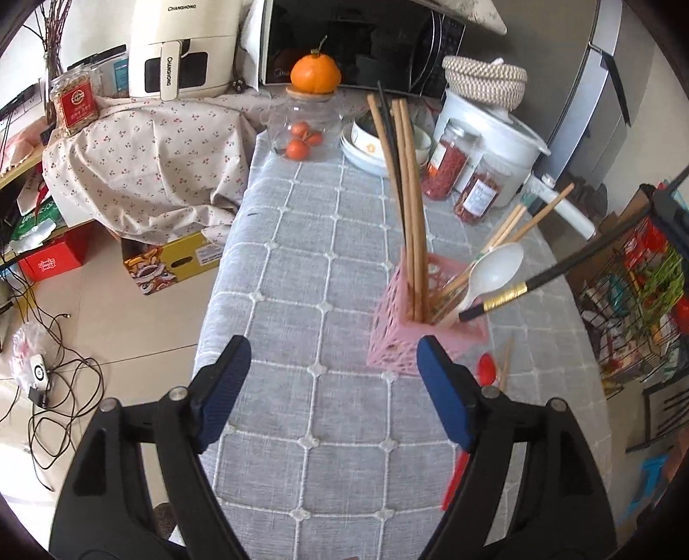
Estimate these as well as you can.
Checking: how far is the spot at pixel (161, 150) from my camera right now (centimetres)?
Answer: 38.2
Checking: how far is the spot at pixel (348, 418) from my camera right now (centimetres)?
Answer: 20.9
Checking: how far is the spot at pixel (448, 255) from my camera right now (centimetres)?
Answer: 35.7
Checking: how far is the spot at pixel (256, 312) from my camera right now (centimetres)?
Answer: 25.9
